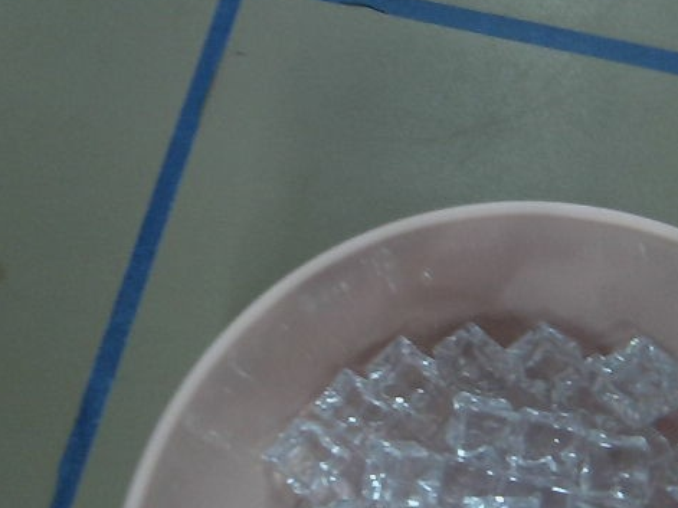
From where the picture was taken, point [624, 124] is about 27.3cm away.
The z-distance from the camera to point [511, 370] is 21.9cm.
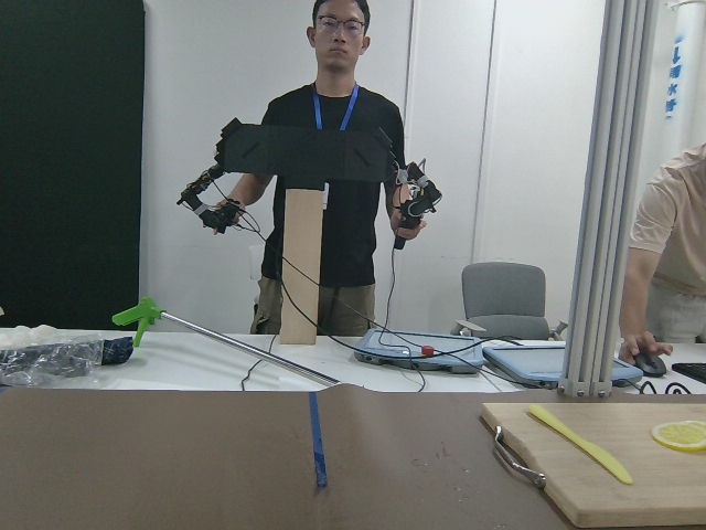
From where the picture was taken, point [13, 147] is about 223.7cm away.
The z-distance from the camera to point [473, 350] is 122.6cm.
